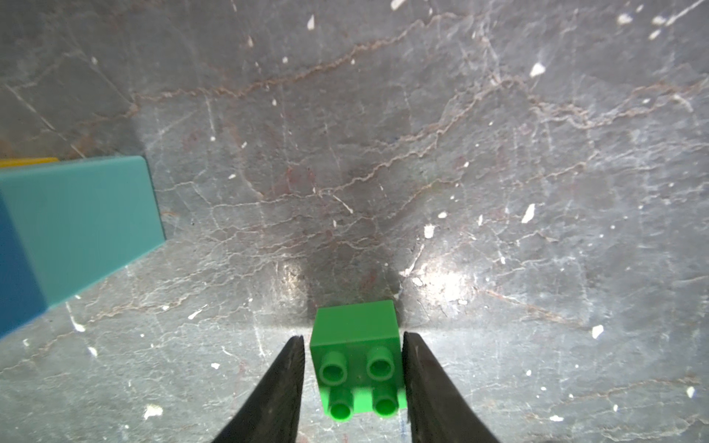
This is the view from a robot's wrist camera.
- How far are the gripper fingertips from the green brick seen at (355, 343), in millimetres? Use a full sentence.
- The green brick seen at (355, 343) sits 16 millimetres from the gripper's fingertips.
